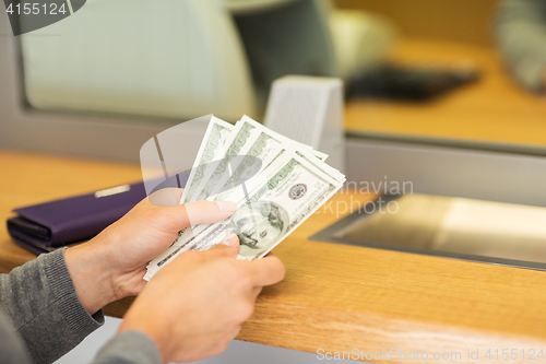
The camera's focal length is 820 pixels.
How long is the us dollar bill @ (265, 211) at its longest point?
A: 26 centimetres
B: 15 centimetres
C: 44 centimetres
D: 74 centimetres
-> B: 15 centimetres
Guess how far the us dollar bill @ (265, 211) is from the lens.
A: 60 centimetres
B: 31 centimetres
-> A: 60 centimetres
